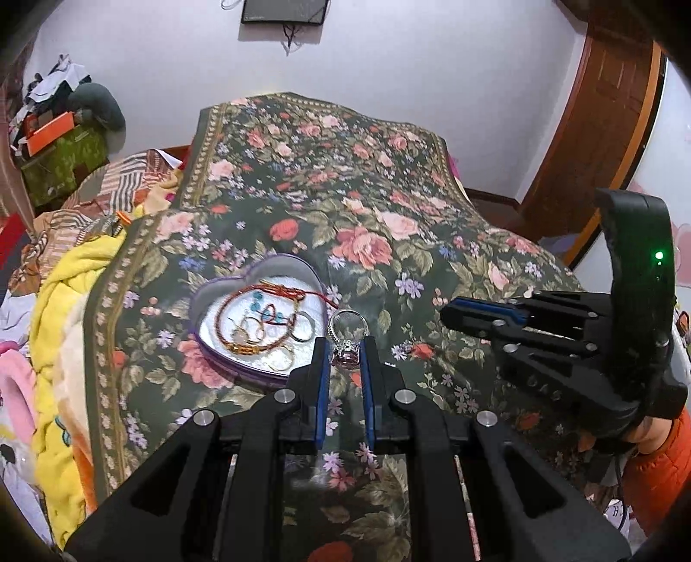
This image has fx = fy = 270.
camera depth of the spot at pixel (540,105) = 128.0 cm
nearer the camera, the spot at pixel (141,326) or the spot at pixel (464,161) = The spot at pixel (141,326)
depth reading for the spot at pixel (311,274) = 20.0 cm
